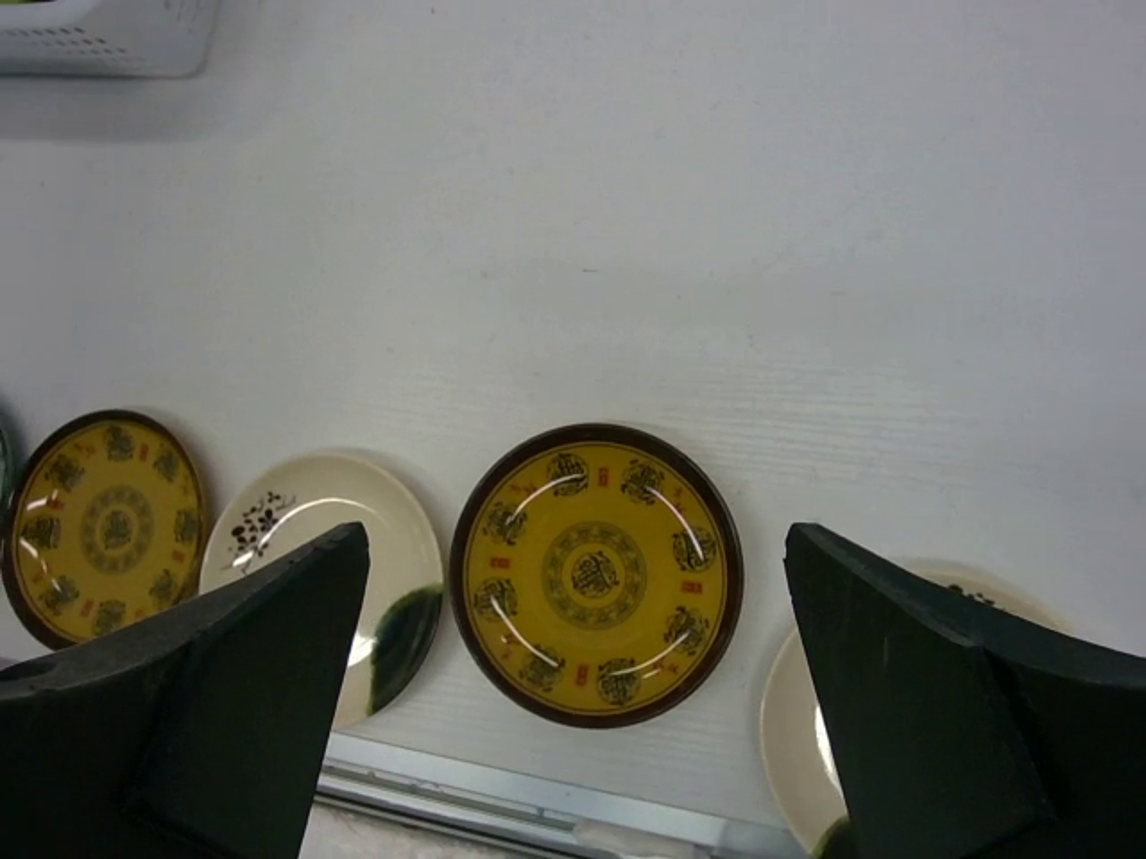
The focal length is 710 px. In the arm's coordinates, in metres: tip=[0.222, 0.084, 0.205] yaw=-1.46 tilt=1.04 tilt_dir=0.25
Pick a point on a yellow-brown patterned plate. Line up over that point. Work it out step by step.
Yellow-brown patterned plate: at (595, 573)
Where the gripper would land: (680, 555)
Error right in the picture: about -0.044 m
Error up in the picture: about -0.008 m
Picture right, in the arm's axes = (cos(yaw), sin(yaw)) = (cos(-1.46), sin(-1.46)) = (0.111, -0.994)
Picture up, in the arm's axes = (-sin(yaw), cos(yaw)) = (0.994, 0.111)
Move = error right * picture right + error up * picture up = -0.044 * (0.111, -0.994) + (-0.008) * (0.994, 0.111) = (-0.013, 0.043) m
Goal = tip + move = (0.222, 0.084) + (-0.013, 0.043) = (0.209, 0.127) m
Length of the move = sqrt((-0.013)^2 + 0.043^2) = 0.045 m
Already lined up (within 0.02 m)? 0.045 >= 0.02, so no
